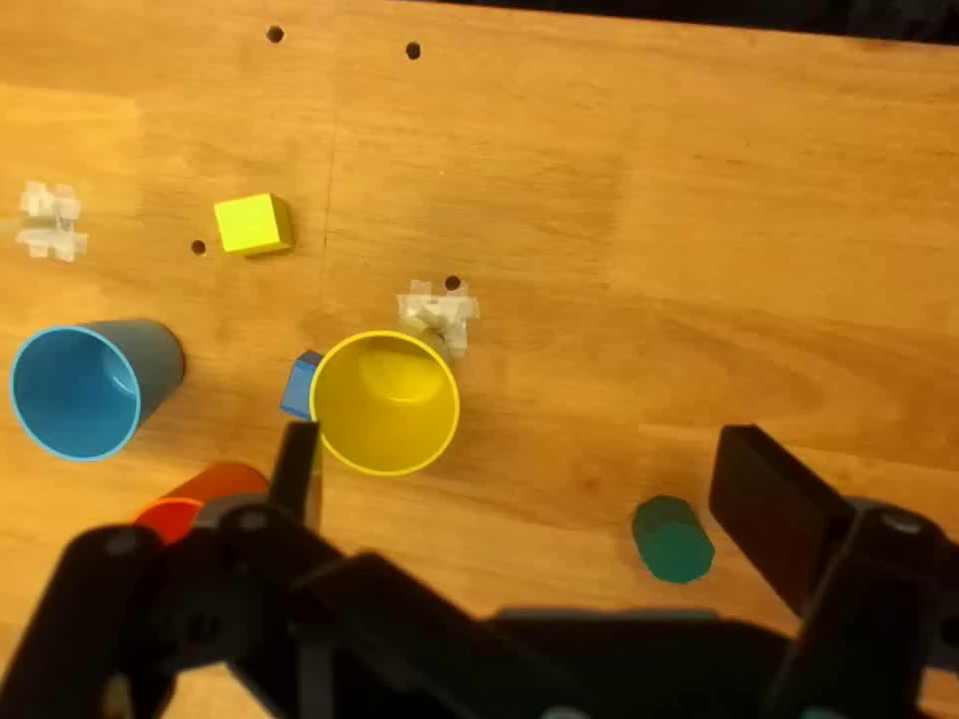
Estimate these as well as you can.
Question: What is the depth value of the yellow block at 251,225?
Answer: It's about 41.9 centimeters away.

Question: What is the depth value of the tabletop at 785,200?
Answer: It's about 39.5 centimeters away.

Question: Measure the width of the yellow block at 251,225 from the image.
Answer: 4.3 centimeters

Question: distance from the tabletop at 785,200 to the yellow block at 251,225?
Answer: Approximately 29.3 centimeters.

